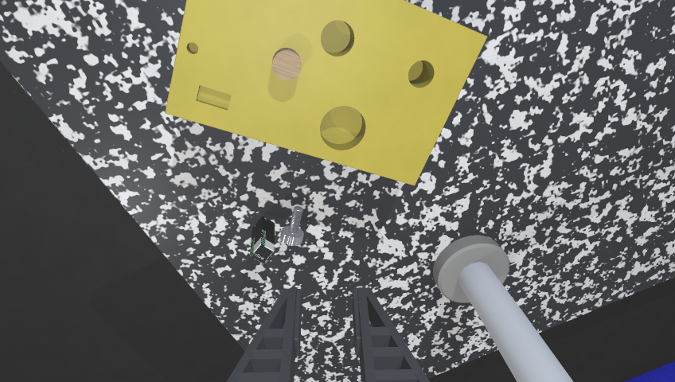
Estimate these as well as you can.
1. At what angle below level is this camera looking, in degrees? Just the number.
62
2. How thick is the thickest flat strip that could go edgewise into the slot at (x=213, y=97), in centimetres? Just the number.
1.2
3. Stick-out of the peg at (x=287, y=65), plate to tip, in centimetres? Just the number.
1.3
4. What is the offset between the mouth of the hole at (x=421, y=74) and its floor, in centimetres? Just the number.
2.7
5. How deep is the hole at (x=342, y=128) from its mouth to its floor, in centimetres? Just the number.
1.5
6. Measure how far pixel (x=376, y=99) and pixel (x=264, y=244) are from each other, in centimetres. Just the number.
17.1
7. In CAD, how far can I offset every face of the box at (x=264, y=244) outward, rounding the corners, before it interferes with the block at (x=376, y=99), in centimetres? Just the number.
10.2
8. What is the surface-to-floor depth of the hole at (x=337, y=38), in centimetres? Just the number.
1.8
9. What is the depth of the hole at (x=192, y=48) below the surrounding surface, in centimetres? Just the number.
0.9
